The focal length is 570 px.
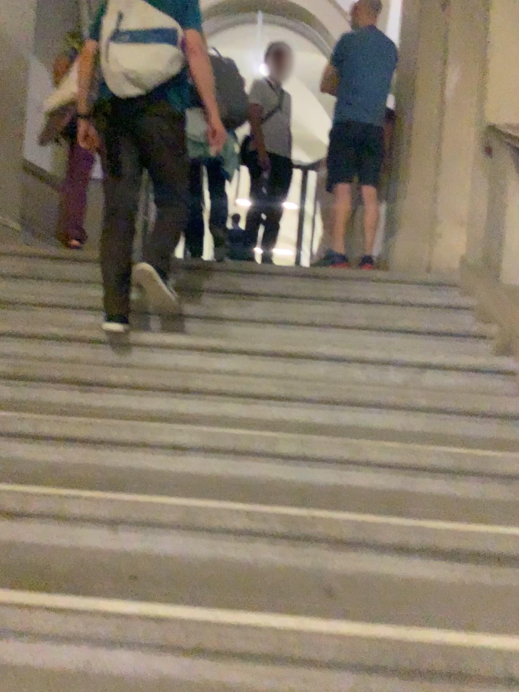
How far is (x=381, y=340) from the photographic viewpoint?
9.26 feet

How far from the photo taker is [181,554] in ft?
5.11

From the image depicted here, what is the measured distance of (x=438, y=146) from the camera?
359 cm

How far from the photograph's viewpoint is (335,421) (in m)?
2.24

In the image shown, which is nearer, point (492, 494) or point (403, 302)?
point (492, 494)

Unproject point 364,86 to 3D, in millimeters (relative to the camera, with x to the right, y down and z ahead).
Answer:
(650, -1538, 3488)

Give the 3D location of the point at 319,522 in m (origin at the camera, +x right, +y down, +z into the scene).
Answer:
(0.18, 0.54, 1.67)

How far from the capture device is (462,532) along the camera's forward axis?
1.64 meters

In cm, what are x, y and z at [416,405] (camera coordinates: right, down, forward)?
(66, 28, 237)

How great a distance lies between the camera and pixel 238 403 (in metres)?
2.29

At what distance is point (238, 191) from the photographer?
385cm

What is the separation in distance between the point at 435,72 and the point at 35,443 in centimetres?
335

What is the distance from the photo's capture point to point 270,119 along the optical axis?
165 inches

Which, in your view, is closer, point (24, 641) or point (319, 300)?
point (24, 641)

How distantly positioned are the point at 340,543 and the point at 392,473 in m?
0.51

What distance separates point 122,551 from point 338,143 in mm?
2824

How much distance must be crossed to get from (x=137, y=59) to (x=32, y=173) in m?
2.47

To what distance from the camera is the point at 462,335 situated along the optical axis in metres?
2.94

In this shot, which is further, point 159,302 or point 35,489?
point 159,302

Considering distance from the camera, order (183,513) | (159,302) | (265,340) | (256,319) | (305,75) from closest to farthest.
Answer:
1. (183,513)
2. (159,302)
3. (265,340)
4. (256,319)
5. (305,75)

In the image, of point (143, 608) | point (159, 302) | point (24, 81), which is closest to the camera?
point (143, 608)

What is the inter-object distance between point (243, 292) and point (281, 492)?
5.51 feet

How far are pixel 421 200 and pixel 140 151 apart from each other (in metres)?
2.06
